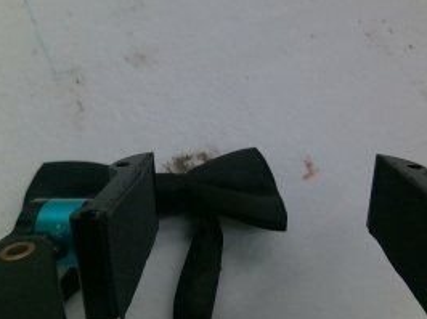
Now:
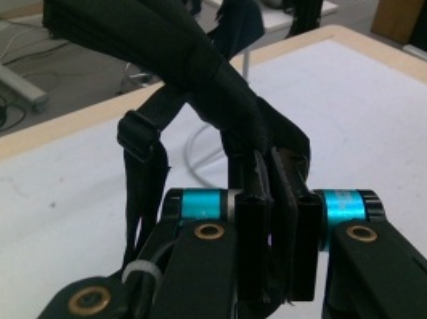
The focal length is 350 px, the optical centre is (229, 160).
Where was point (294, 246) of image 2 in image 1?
on the gripper
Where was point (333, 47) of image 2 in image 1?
out of view
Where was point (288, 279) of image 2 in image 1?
on the gripper
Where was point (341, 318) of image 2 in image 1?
on the gripper
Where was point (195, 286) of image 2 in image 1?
on the gripper
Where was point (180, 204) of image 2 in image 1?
on the gripper
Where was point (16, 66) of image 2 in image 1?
out of view
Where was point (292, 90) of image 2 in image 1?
out of view
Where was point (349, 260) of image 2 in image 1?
on the gripper
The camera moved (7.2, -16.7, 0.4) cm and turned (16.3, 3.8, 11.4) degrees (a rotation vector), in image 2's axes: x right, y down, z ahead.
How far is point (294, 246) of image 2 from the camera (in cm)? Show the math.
Match in image 1: it moves with the camera, so can't triangulate
Estimated depth ≈ 8.3 cm
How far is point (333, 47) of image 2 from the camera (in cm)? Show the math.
Match in image 1: out of view, so can't triangulate
Estimated depth ≈ 59.3 cm
